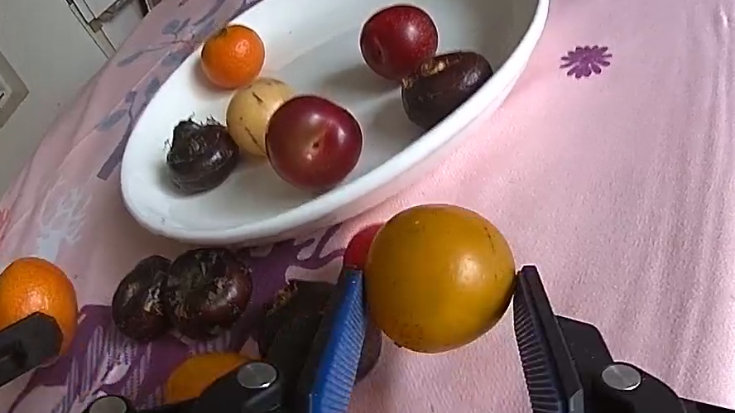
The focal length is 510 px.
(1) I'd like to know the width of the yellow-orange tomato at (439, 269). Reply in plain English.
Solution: The real-world width of the yellow-orange tomato at (439, 269) is close to 3.5cm.
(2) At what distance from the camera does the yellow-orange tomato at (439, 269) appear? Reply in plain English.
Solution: Seen from the camera, the yellow-orange tomato at (439, 269) lies at a depth of 11.0cm.
